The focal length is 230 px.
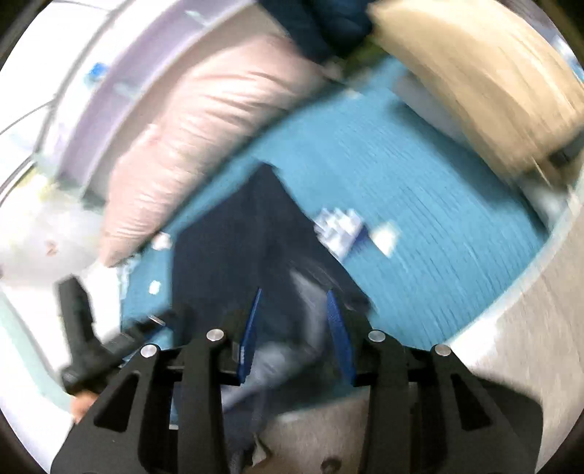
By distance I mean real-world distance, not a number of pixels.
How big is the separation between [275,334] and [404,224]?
0.646ft

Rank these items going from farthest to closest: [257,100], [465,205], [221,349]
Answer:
1. [257,100]
2. [465,205]
3. [221,349]

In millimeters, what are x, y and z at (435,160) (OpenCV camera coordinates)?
(183, -99, 235)

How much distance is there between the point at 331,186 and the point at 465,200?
187mm

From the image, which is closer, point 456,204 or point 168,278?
point 456,204

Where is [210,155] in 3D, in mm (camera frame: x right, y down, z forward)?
(-216, -218, 538)

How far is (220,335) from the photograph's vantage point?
0.075m

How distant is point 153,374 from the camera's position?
0.052 metres

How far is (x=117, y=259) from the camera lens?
660 mm

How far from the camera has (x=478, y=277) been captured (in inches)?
6.18

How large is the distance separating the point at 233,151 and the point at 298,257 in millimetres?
412

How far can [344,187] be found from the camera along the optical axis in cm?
30.4

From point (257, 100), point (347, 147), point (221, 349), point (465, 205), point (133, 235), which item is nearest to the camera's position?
point (221, 349)

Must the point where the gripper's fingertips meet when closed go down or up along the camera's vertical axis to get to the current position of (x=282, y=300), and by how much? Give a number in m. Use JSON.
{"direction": "down", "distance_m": 0.041}

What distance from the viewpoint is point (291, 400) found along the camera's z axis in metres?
0.199

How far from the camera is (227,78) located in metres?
0.439

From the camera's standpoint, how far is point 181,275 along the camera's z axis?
0.437 m

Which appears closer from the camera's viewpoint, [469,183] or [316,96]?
[469,183]

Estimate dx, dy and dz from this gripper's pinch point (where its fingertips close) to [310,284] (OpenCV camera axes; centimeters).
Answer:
(1.9, 1.8, 13.0)

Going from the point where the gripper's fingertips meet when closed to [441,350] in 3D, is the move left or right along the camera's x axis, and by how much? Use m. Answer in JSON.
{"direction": "right", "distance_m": 0.053}

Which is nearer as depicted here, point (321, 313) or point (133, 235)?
point (321, 313)

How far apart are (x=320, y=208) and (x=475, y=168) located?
21.9 centimetres

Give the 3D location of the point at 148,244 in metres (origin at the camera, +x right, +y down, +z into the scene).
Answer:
(-0.525, 0.023, 0.700)

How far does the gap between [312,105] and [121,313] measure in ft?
2.882

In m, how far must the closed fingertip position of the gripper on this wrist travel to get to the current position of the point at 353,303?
0.114

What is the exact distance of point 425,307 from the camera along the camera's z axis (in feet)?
0.586

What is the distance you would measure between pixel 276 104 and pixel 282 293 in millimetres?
452
